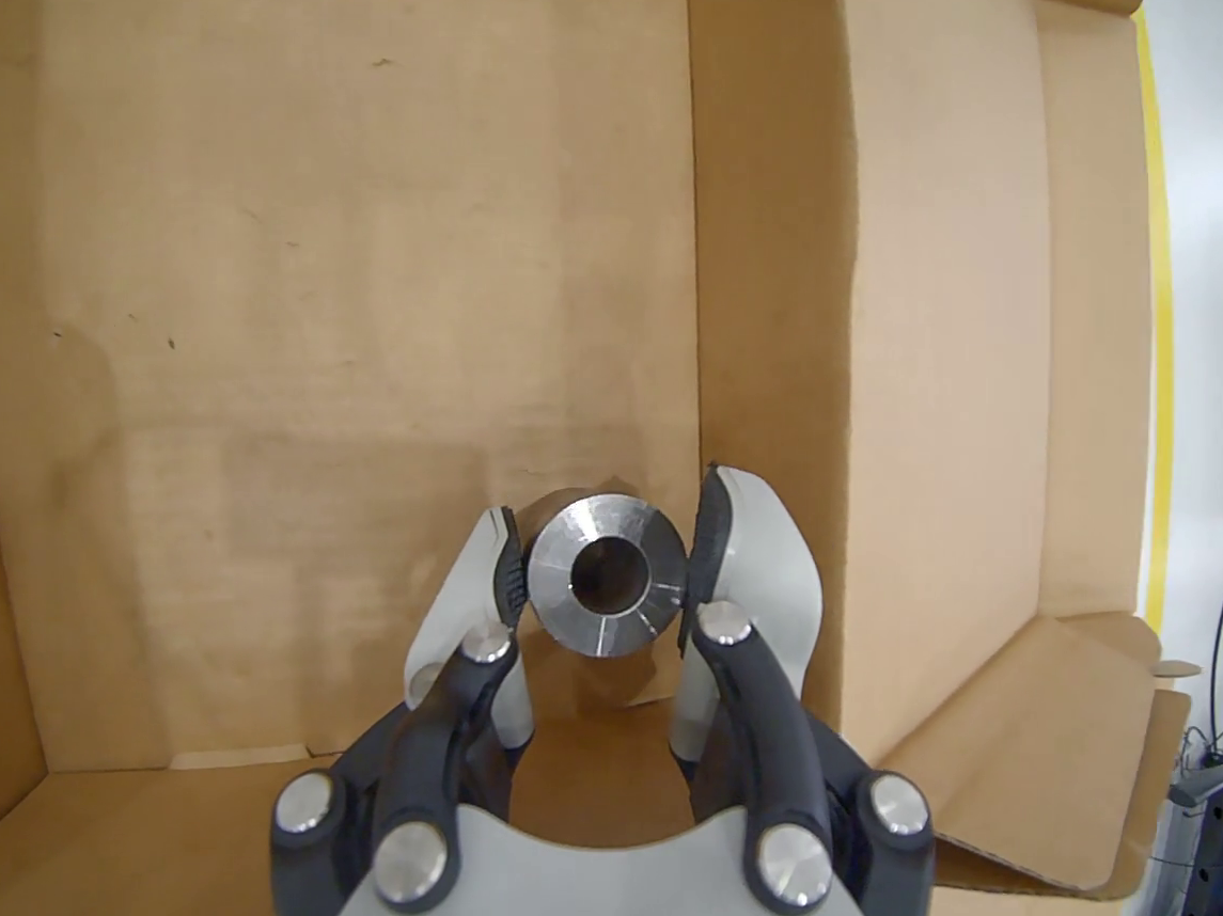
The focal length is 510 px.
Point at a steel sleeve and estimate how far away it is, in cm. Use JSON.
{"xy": [559, 565], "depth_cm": 11.1}
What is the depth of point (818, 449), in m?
0.12
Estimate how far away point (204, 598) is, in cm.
14.1
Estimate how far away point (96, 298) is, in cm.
12.6
